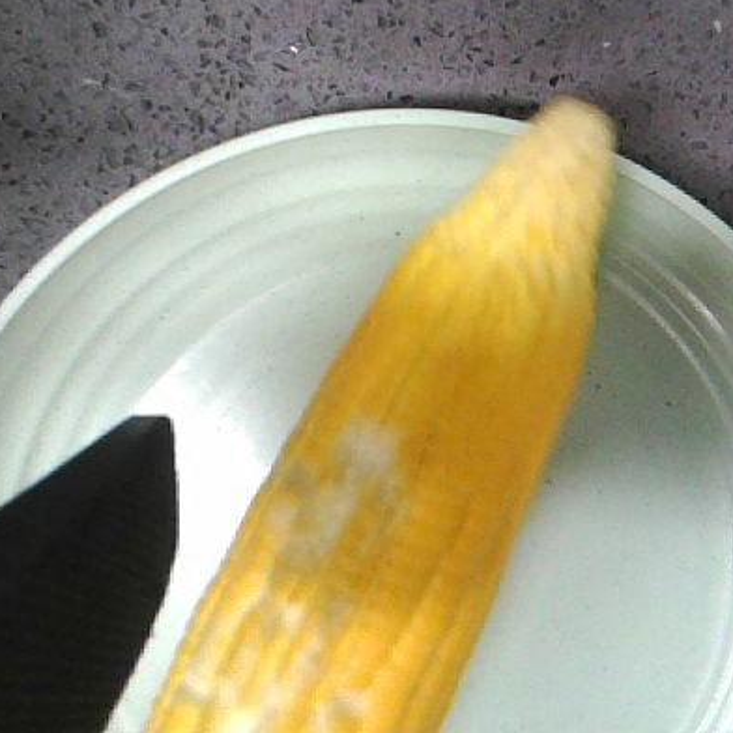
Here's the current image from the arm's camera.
- To reach the pale green plate at (x=201, y=301), does the corn need to go left or right, judging by the image?
= left
- The pale green plate at (x=201, y=301) is the goal: which vertical direction on screen gets the corn there?
= up
- If we drive the gripper forward 150 mm, do the fingertips go past the point where they'd be even with the pale green plate at (x=201, y=301)? (yes/no)
= Yes
